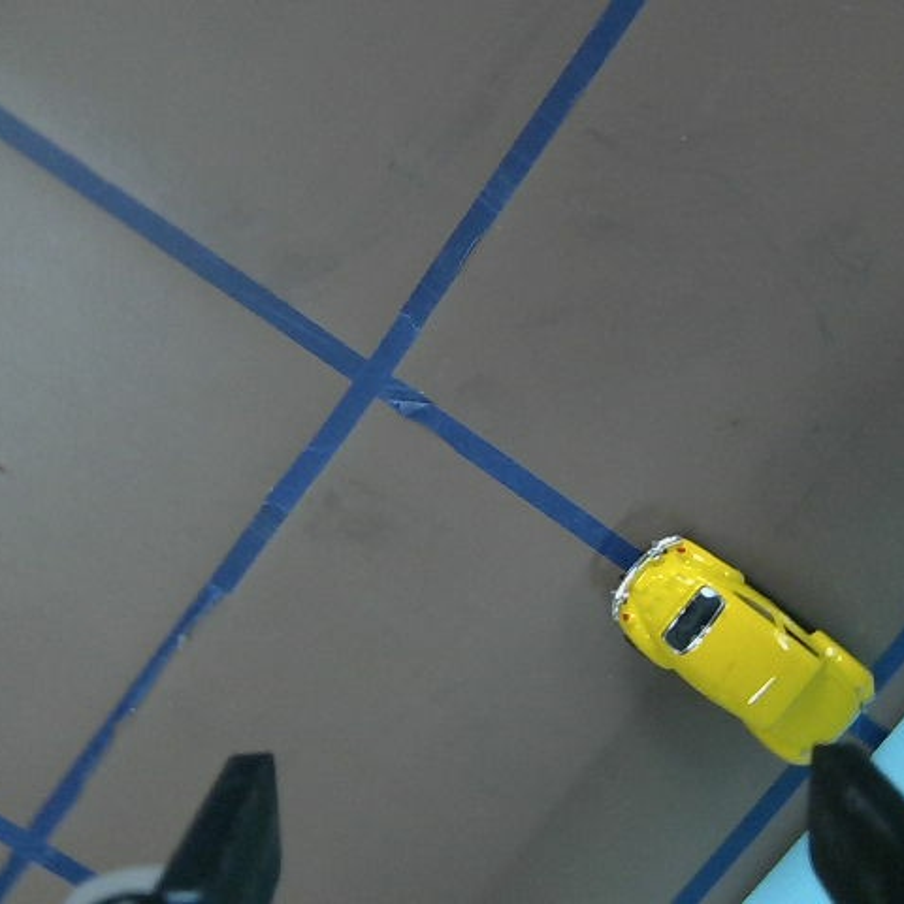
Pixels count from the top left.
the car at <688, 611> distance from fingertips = 0.174m
